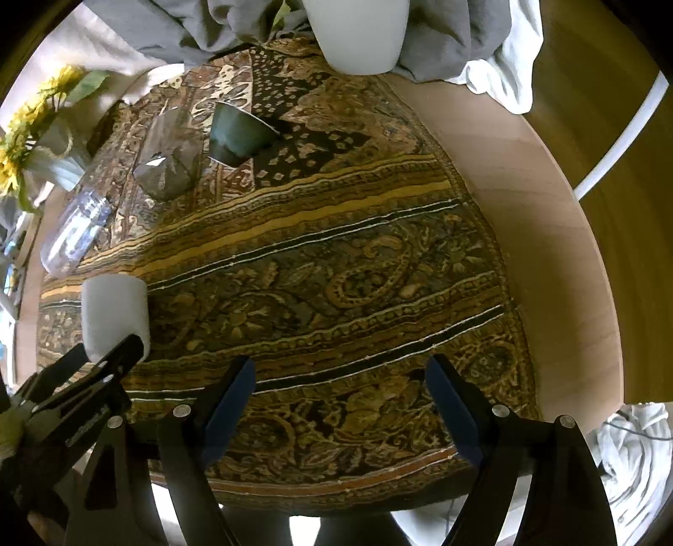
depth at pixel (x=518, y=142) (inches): 8.8
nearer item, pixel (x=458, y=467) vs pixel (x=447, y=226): pixel (x=458, y=467)
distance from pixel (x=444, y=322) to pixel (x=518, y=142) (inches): 10.1
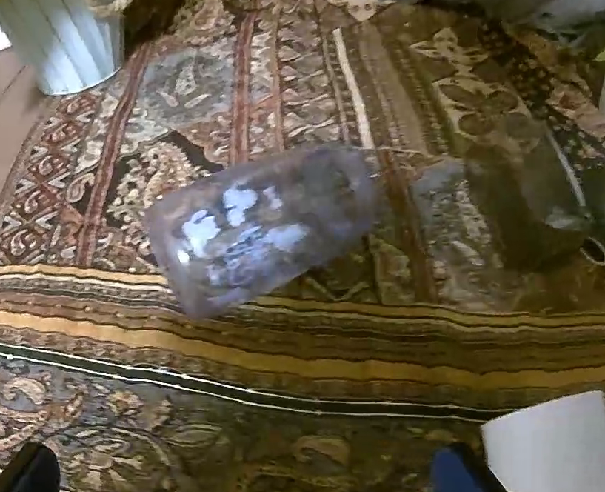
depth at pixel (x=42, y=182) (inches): 12.3
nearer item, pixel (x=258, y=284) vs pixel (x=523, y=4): pixel (x=258, y=284)
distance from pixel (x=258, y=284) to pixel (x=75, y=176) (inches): 7.4
